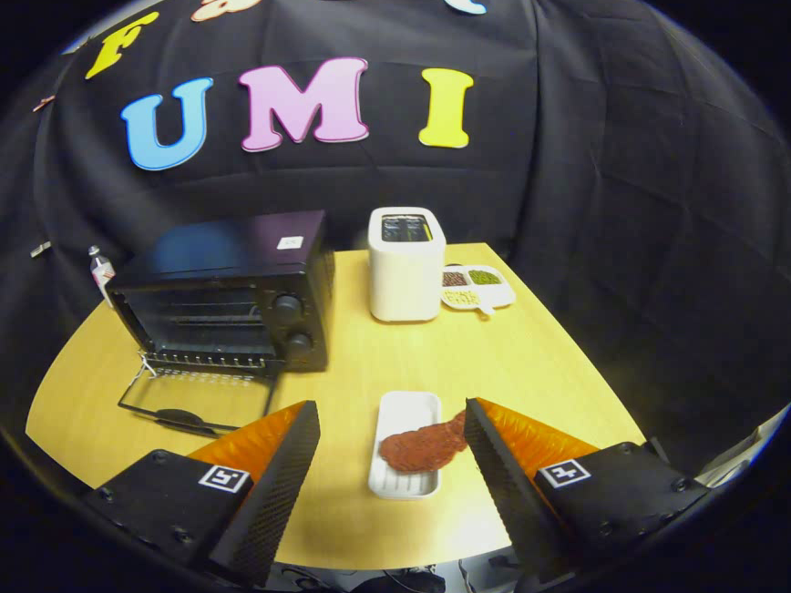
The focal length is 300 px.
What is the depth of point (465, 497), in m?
0.24
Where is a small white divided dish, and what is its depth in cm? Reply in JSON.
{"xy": [409, 408], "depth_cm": 32.7}
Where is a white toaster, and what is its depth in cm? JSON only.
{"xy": [405, 235], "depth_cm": 48.5}
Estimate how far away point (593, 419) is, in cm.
30.0
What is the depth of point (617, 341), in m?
0.69
